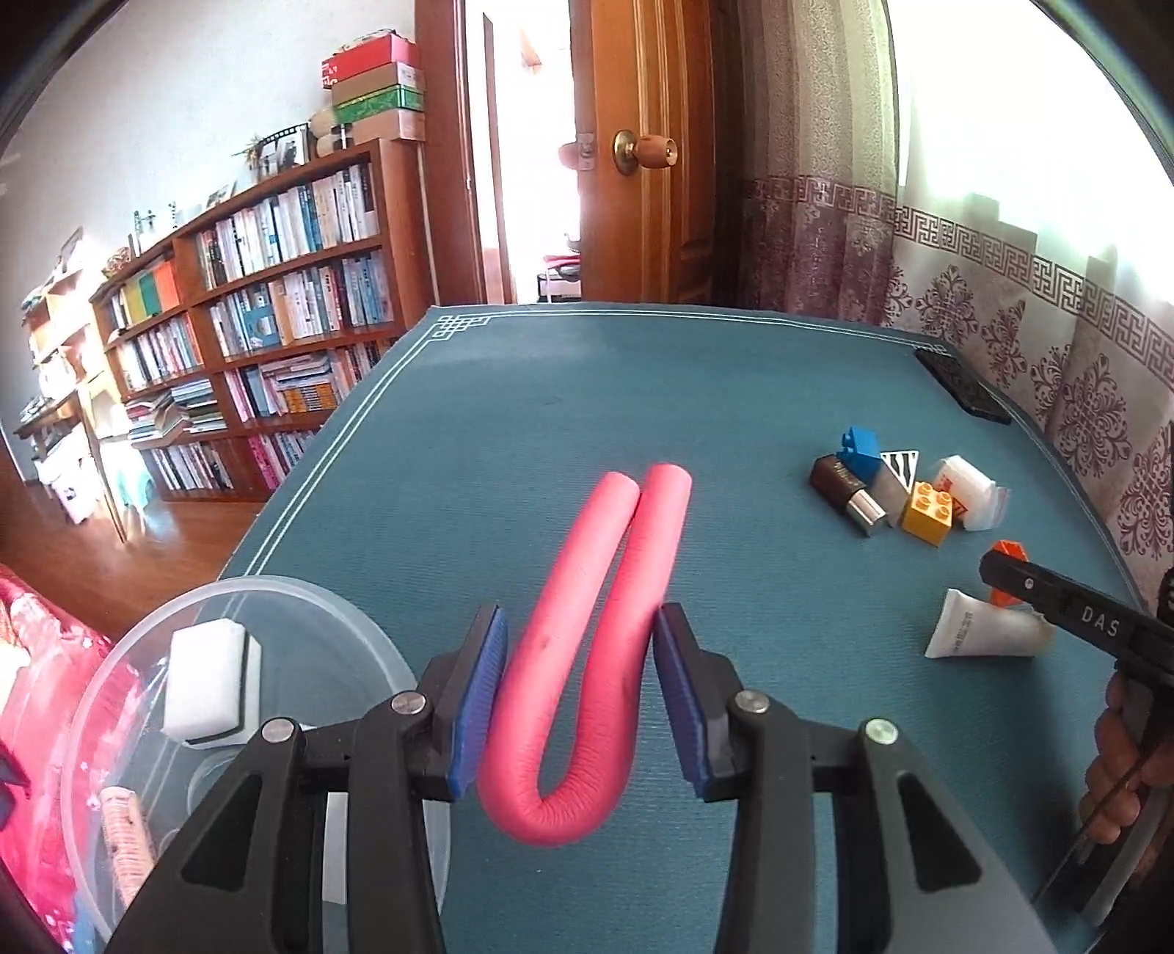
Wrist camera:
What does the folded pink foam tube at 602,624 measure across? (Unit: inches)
Probably around 1.2in.

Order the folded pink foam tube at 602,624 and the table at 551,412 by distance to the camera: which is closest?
The folded pink foam tube, it seems.

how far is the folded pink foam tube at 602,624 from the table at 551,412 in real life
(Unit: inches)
It comes to 10.0in.

